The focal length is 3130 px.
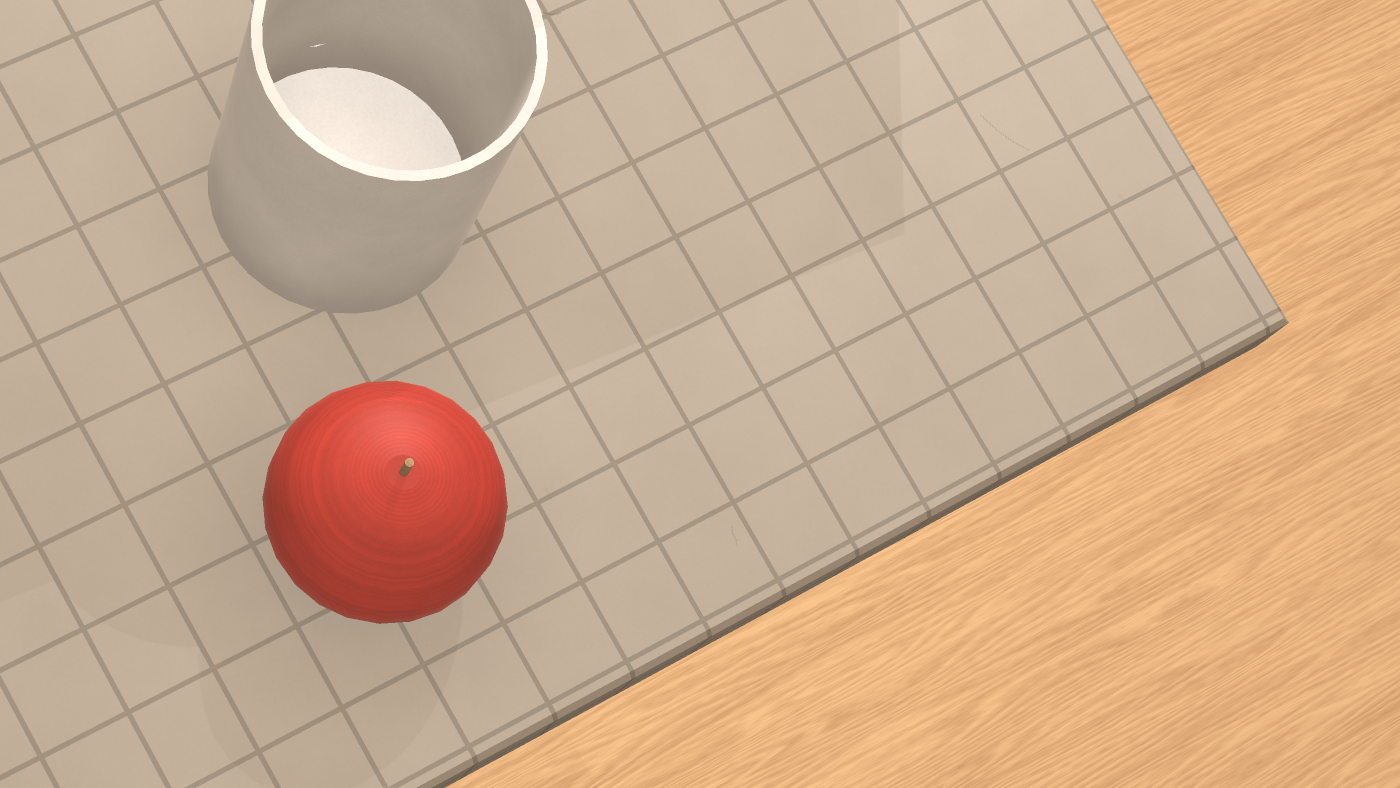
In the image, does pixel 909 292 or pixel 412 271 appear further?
pixel 909 292

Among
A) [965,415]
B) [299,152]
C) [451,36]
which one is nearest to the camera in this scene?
[299,152]

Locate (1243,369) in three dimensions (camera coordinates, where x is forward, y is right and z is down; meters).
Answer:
(1.726, 0.299, -0.013)

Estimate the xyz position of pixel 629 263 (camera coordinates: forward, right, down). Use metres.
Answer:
(0.965, -0.022, -0.040)

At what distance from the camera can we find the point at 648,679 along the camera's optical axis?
1590 mm

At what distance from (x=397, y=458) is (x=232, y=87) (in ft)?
0.377

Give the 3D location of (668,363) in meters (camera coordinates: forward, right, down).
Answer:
(0.958, -0.010, -0.009)

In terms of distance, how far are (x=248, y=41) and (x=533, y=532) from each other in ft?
0.587

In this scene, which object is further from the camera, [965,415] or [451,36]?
[965,415]

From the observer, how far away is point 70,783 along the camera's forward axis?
2.876 feet

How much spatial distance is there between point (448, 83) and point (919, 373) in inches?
6.80

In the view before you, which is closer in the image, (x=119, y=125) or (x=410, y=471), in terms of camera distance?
(x=410, y=471)

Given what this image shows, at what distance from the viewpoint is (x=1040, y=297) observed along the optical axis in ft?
3.269

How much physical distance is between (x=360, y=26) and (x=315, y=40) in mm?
15

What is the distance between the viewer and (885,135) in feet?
3.279

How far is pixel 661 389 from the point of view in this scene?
0.955 metres

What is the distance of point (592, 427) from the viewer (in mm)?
946

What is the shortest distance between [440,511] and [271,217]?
3.90 inches

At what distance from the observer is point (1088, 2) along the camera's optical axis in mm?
1032

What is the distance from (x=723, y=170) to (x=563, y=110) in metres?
0.054

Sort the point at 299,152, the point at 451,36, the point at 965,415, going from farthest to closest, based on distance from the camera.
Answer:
the point at 965,415 > the point at 451,36 > the point at 299,152

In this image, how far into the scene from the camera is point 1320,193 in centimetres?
177.1

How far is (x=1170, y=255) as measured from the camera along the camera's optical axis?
39.86 inches
